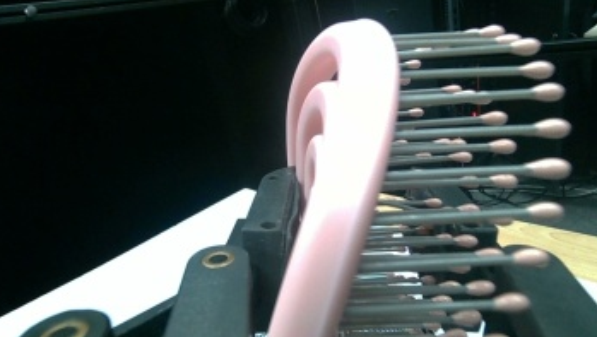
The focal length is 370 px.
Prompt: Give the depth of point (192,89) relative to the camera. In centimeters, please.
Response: Roughly 120.7 cm.

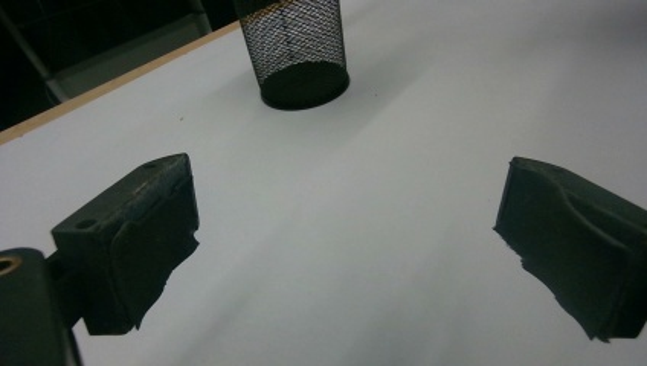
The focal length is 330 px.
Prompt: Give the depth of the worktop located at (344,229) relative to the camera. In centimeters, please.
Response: Roughly 18.2 cm.

